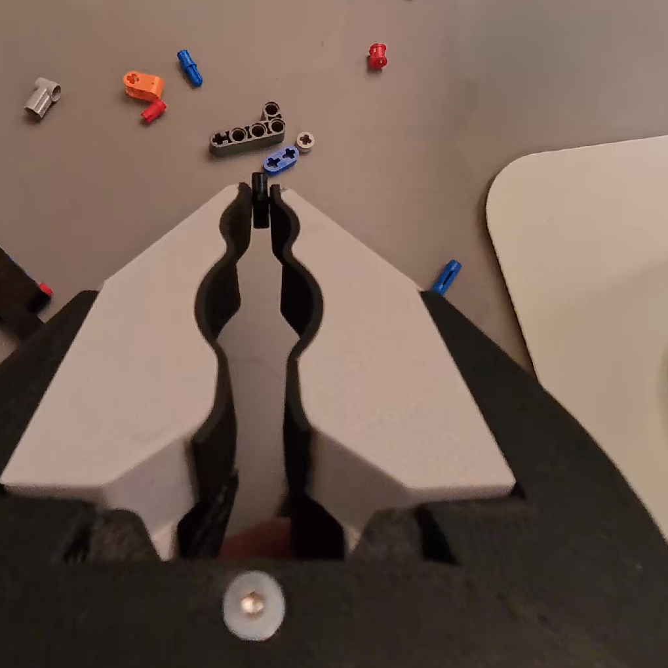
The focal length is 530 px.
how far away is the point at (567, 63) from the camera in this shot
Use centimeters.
It's about 23.6 cm away.
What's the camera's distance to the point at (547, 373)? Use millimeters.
207 mm or so.
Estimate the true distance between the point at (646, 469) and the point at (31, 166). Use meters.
Around 0.247 m, point to point.
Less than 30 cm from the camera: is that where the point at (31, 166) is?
yes
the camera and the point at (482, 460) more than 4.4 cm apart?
yes
